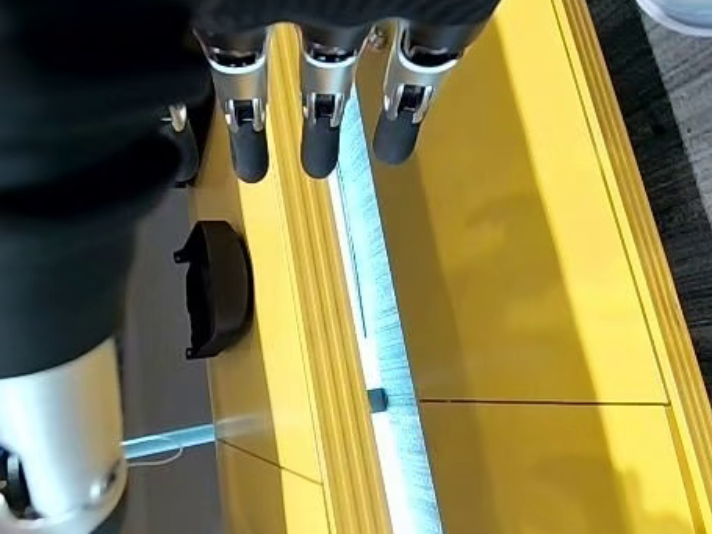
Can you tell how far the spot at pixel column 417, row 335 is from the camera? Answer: 81 cm
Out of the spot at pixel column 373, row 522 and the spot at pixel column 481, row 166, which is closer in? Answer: the spot at pixel column 373, row 522
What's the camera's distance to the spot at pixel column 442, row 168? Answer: 71 cm
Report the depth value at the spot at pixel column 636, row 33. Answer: 64 cm
